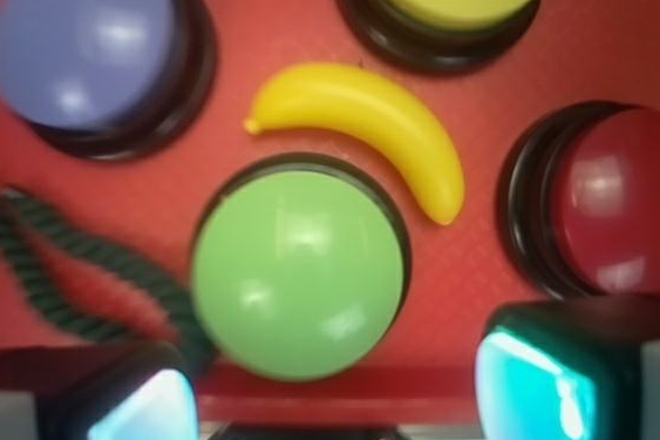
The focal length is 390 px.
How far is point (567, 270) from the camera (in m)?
0.147
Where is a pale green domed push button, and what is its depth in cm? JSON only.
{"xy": [303, 261], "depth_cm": 12.8}
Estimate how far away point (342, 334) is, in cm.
13.0
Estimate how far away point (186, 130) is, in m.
0.159
